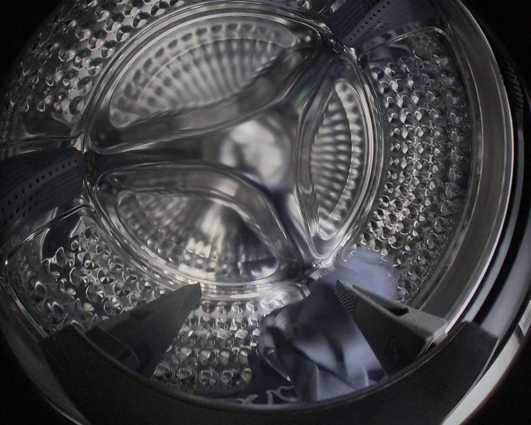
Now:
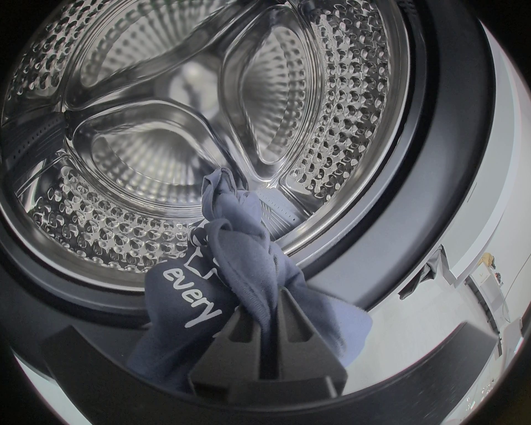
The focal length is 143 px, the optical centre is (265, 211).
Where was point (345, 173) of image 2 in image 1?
[420, 255]
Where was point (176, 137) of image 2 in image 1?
[226, 209]
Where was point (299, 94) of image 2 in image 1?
[359, 156]
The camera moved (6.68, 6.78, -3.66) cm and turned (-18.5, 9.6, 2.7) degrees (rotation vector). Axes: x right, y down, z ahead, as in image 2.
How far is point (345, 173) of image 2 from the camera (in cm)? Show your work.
In image 1: (420, 255)
Lens distortion: too large to triangulate
Depth ≈ 22.7 cm
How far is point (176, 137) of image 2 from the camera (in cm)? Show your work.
In image 1: (226, 209)
Lens distortion: too large to triangulate
Depth ≈ 20.1 cm
